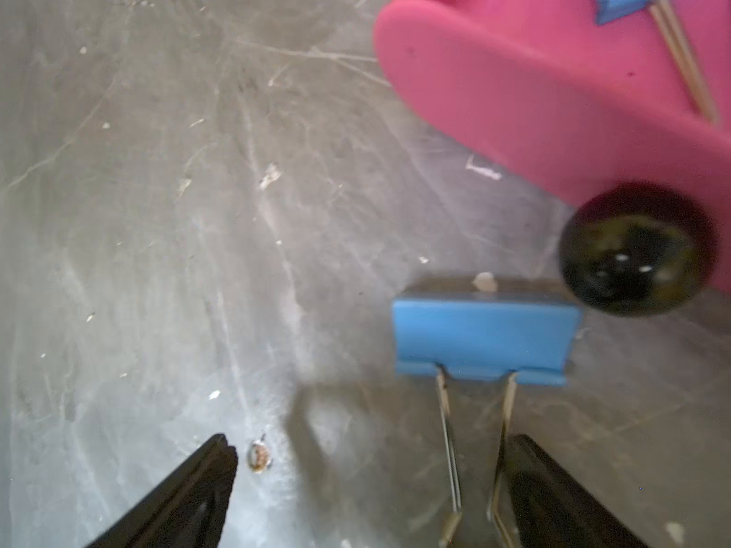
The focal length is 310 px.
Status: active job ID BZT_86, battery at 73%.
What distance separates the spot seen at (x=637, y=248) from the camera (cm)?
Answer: 6.9 cm
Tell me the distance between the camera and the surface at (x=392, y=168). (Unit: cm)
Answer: 12.0 cm
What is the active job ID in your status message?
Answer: BZT_86
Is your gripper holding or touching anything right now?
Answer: One of my dark fingertips appears to be at the wire handles of a binder clip, but I don't seem to have it gripped between both fingers.
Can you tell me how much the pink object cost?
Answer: No, I can't tell its price.
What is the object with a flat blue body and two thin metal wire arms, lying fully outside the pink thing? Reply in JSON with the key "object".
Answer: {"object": "binder clip"}
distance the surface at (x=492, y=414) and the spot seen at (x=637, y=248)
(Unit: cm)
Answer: 6.1 cm
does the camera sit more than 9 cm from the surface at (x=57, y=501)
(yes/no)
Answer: yes
